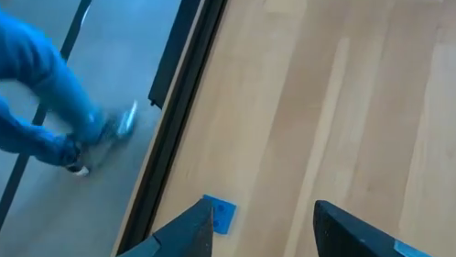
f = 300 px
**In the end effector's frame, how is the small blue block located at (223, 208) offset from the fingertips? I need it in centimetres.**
2.5 centimetres left, 9.8 centimetres down, 18.1 centimetres forward.

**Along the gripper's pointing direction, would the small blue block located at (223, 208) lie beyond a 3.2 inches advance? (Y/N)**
Y.

